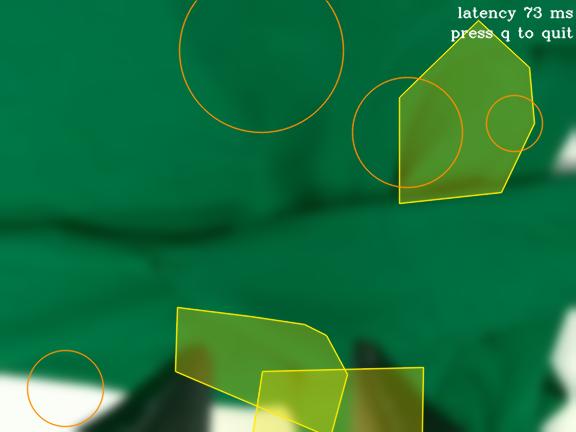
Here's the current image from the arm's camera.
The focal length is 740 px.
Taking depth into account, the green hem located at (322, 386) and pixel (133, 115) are 0.15 meters apart.
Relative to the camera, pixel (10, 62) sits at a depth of 0.33 meters.
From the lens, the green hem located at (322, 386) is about 0.32 meters away.
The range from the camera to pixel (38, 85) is 0.33 meters.
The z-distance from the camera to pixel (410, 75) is 0.30 meters.
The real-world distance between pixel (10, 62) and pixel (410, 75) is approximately 0.18 meters.
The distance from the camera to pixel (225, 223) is 0.33 meters.
